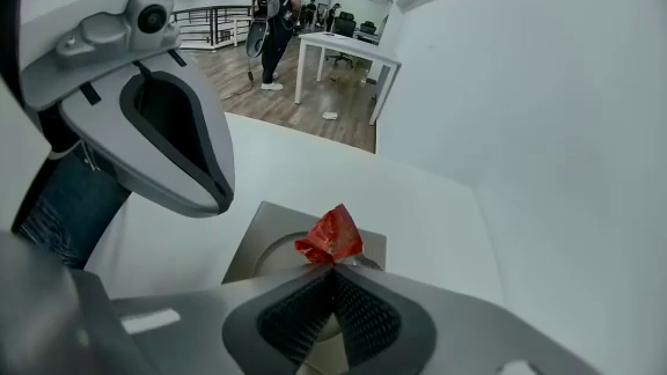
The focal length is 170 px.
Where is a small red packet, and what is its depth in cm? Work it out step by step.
Location: (334, 236)
Edge pixels: (307, 257), (355, 225)
Size in the image = √((355 − 307)² + (257 − 225)²) = 58 px
Physical size ≈ 4.2 cm
Distance from the camera = focal length × physical size ÷ size in the image = 170 × 4.2 ÷ 58 = 12.3 cm
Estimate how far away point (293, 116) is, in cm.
182.5
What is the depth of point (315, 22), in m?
3.803
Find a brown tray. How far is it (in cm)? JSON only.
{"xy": [244, 239], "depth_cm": 12.3}
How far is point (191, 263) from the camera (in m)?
0.151
